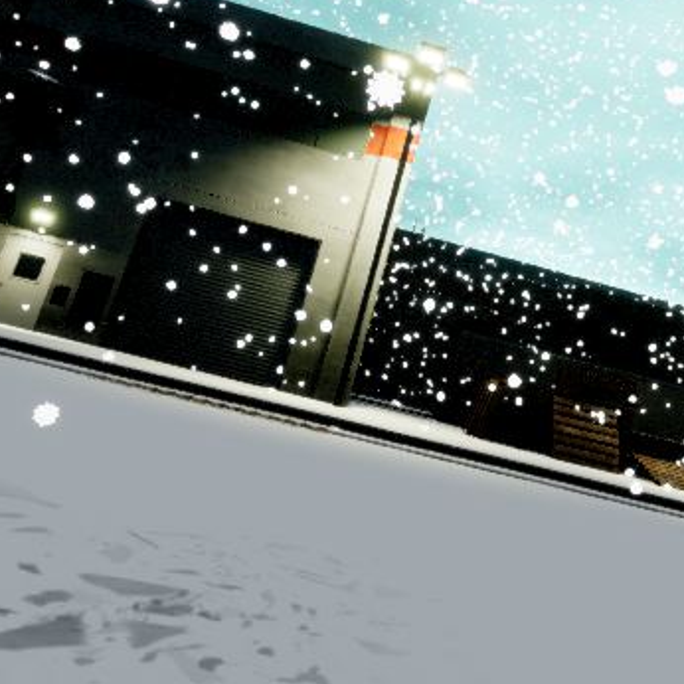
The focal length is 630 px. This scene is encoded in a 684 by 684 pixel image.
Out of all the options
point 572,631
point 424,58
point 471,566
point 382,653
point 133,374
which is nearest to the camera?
point 382,653

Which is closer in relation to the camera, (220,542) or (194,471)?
(220,542)

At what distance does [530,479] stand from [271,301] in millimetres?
9960

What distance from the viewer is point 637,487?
28.5ft

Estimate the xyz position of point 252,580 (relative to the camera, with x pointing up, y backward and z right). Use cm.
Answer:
(-105, -313, -37)

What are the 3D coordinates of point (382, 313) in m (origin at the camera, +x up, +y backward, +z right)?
(1.98, -40.76, 2.80)

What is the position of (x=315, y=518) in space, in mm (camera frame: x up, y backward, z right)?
(-1182, -4636, -140)

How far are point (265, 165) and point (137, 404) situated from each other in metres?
11.5

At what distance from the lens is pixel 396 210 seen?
18667 mm

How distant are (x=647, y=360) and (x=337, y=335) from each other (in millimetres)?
18848

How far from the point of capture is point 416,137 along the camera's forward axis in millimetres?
18780

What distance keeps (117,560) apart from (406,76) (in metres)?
18.5

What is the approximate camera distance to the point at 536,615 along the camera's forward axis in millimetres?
3506

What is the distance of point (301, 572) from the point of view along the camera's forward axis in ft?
11.2

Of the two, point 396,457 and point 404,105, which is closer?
point 396,457

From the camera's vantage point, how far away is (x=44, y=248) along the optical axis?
19058 millimetres

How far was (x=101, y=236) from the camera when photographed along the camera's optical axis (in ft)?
62.3

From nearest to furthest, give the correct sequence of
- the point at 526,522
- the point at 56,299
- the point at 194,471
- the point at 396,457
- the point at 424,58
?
the point at 194,471
the point at 526,522
the point at 396,457
the point at 424,58
the point at 56,299

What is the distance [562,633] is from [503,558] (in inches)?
56.4

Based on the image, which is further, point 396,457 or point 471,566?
point 396,457

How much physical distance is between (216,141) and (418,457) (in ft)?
40.5

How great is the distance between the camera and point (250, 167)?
1901 cm

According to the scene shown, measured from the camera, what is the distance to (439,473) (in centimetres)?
946
